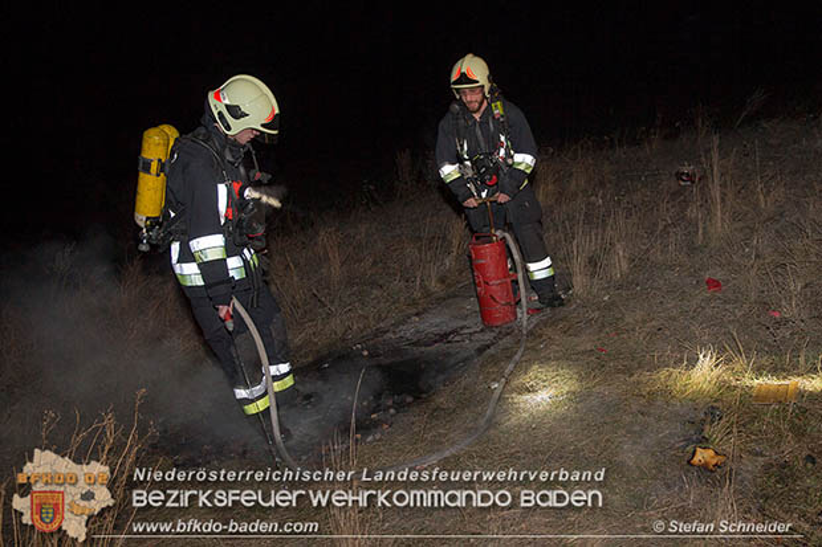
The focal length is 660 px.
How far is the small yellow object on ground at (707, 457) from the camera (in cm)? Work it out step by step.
Endpoints: (691, 454), (724, 462)
True size: about 16.6 cm
Apparent size = sqrt((724 - 691)^2 + (462 - 454)^2) = 34 px
Depth = focal length * true size / apparent size = 660 * 16.6 / 34 = 322.2 cm
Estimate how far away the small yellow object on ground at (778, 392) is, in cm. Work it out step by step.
Endpoints: (752, 394), (799, 391)
True size: about 25.4 cm
Apparent size = sqrt((799 - 752)^2 + (394 - 391)^2) = 47 px
Depth = focal length * true size / apparent size = 660 * 25.4 / 47 = 356.7 cm
